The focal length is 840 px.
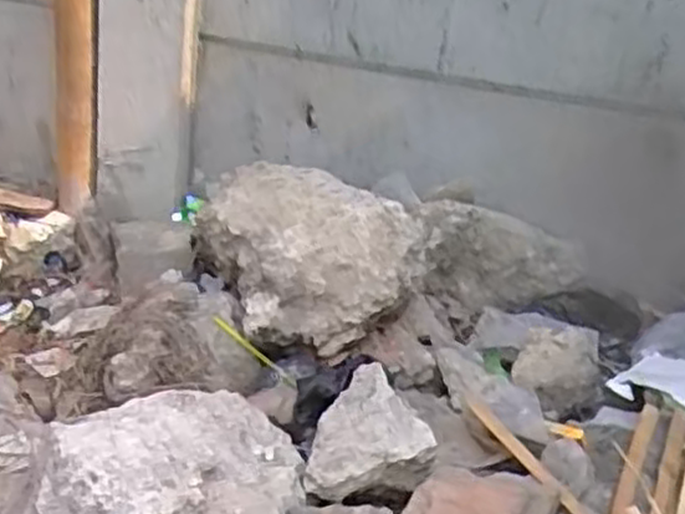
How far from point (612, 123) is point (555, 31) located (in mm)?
192

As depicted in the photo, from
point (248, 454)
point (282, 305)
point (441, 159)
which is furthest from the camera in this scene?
point (441, 159)

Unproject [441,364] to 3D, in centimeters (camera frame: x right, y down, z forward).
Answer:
(15.7, 16.9, 133.3)

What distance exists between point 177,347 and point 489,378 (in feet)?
1.56

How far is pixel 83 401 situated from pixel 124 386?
7.7 cm

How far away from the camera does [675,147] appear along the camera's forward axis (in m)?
1.49

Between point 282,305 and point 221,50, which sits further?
point 221,50

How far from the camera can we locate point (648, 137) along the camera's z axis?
1502 mm

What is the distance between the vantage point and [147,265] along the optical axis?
147.1 cm

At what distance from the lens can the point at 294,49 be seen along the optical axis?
1.56m

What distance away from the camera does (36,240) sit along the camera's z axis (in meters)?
1.60

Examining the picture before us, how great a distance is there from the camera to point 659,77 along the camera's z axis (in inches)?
57.60

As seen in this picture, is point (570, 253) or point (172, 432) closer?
point (172, 432)

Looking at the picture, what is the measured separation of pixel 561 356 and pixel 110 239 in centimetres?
83.7

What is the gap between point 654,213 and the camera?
1543 mm

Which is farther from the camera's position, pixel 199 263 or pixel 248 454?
pixel 199 263

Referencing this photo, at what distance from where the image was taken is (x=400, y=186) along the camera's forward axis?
164.8cm

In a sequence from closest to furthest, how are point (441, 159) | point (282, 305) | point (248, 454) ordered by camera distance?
point (248, 454)
point (282, 305)
point (441, 159)

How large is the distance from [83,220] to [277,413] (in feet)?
2.24

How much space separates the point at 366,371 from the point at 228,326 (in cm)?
23.6

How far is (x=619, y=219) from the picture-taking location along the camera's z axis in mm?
1569

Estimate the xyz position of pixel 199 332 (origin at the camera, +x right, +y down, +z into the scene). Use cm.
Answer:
(-21.3, 11.3, 125.0)

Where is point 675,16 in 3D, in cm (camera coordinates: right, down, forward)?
(55.3, -39.8, 142.4)
